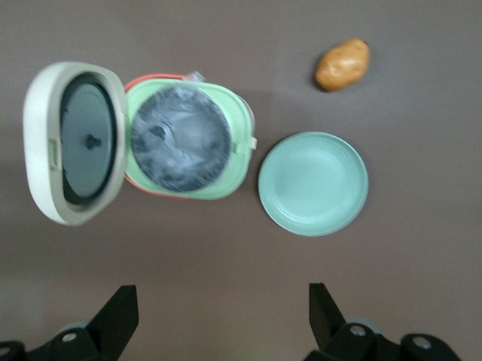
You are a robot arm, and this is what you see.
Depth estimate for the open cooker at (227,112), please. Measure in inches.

Roughly 14.7 inches

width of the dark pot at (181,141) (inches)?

Roughly 5.5 inches

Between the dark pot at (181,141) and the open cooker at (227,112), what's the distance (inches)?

Roughly 2.8 inches

